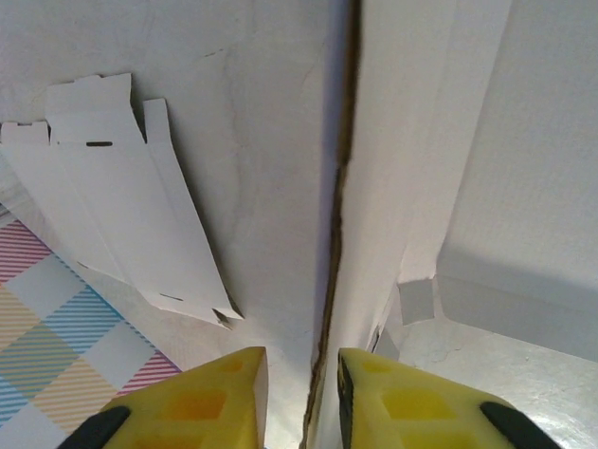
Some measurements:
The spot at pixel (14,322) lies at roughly 23.3 in from the camera.
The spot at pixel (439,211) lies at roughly 9.6 in from the camera.
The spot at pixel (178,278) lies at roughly 16.4 in from the camera.
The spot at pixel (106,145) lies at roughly 13.6 in from the camera.
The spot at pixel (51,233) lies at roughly 22.8 in from the camera.
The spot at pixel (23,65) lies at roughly 14.7 in from the camera.
